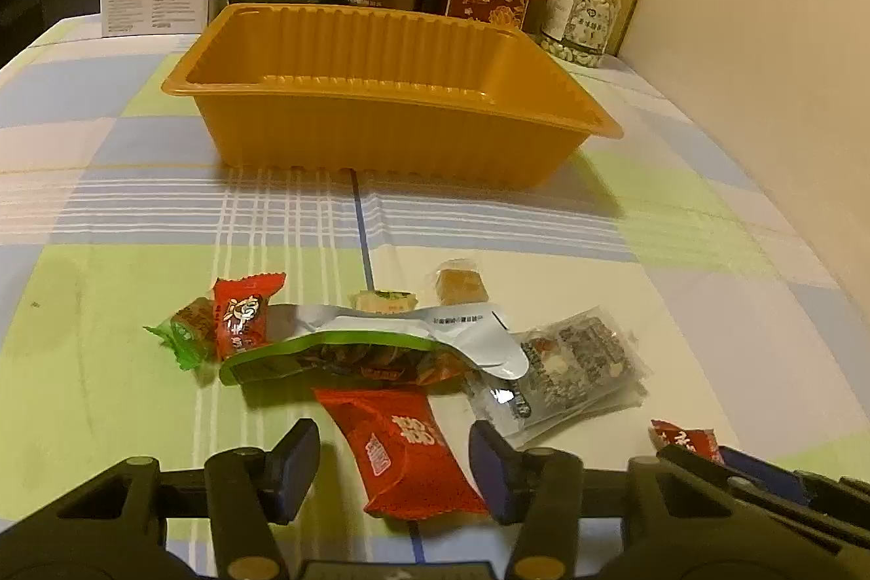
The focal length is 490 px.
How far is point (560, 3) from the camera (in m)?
0.532
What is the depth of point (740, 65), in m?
0.438
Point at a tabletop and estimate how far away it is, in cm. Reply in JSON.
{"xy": [83, 323], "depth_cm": 18.6}
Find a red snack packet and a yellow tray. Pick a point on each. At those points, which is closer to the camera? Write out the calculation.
Red snack packet: pixel (410, 453), depth ≈ 14.4 cm
Yellow tray: pixel (384, 139), depth ≈ 27.2 cm
Depths: 14.4 < 27.2
Closer to the camera: red snack packet
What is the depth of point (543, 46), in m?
0.583
